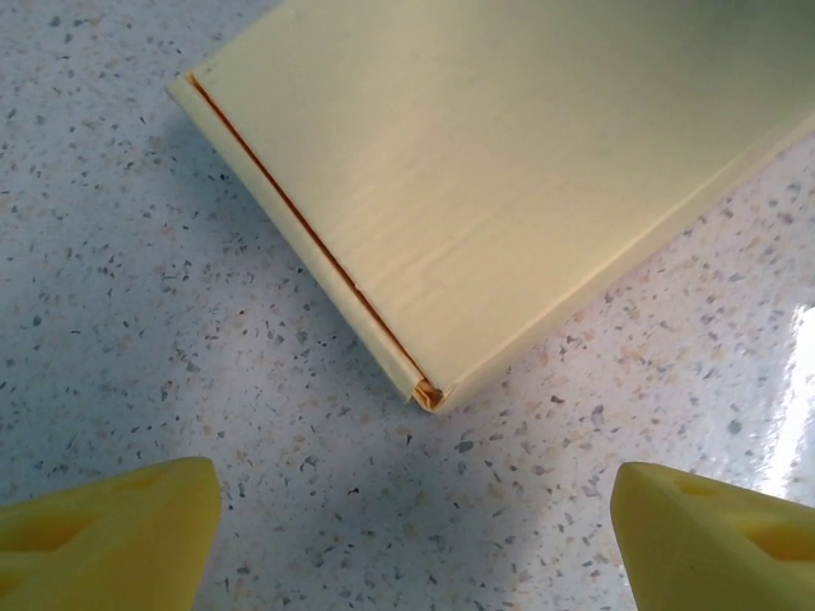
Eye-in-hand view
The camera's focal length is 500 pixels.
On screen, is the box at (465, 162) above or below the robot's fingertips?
above
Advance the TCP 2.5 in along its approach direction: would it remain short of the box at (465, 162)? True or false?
false
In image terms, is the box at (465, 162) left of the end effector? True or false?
false
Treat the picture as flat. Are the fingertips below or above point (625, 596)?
above
